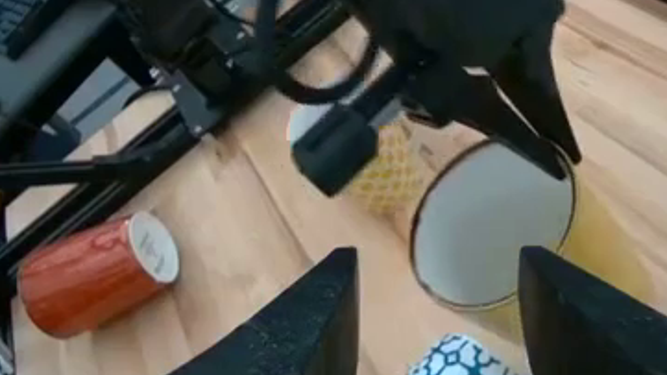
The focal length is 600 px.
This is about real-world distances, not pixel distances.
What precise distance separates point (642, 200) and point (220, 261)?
389 mm

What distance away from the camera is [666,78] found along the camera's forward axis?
1.499ft

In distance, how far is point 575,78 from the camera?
504 mm

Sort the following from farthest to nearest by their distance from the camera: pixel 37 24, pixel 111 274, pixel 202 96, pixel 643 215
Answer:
pixel 37 24, pixel 202 96, pixel 111 274, pixel 643 215

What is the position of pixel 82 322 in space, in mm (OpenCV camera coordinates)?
(-240, 130, 606)

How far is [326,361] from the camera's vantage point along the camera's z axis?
74 millimetres

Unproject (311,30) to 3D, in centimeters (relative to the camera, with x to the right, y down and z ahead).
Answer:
(-2.5, -18.9, 72.0)

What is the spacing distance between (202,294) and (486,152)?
38.0cm

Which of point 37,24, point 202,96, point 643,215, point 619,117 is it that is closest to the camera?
point 643,215

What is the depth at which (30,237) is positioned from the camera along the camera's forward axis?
0.769 m

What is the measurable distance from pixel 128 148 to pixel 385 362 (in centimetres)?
46.6

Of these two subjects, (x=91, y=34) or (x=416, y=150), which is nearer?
(x=416, y=150)

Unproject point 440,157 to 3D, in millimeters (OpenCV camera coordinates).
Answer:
(97, -27, 531)

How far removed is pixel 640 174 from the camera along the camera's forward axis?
425 mm

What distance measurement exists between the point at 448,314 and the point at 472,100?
243 millimetres

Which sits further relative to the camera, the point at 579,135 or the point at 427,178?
the point at 427,178

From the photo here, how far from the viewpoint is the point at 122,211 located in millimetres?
738

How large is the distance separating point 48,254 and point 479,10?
533 mm

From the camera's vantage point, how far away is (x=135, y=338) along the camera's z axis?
0.605m

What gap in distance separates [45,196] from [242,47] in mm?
342

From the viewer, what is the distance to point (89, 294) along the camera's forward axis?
58.9cm

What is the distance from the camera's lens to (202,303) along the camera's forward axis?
58.3 cm
